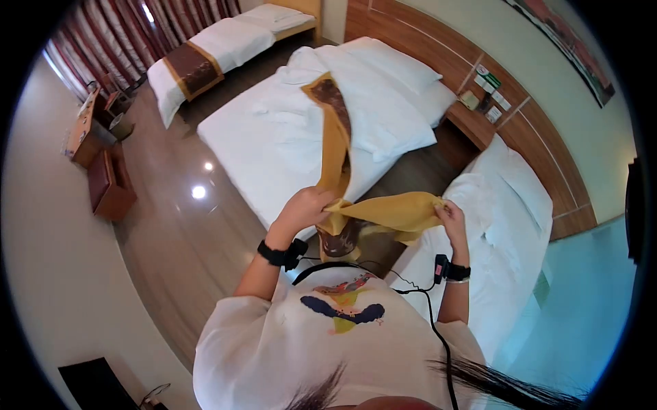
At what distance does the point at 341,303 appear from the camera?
296 mm

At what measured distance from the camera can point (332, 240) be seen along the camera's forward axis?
540 millimetres

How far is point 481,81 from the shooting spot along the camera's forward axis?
105.4 centimetres

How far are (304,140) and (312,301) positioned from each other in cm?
106.5

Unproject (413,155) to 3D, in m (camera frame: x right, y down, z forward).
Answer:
(0.683, -0.431, 1.441)

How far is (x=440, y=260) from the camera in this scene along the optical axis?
0.427 meters

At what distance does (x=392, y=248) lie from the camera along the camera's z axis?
54.44 inches

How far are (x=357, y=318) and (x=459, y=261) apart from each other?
29.2cm

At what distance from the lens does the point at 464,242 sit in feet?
1.344

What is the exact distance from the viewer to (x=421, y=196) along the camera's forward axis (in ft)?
1.473

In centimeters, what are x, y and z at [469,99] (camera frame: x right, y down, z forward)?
(120.8, -93.0, 122.4)

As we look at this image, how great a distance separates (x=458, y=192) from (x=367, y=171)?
2.023 ft

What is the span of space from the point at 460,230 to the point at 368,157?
2.731ft

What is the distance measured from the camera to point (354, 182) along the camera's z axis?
1.186m

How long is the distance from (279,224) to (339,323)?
0.210 m

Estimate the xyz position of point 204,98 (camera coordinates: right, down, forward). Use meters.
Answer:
(-1.072, -1.036, 1.472)

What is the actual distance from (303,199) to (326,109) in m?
0.672

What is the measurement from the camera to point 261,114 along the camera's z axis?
4.019 feet
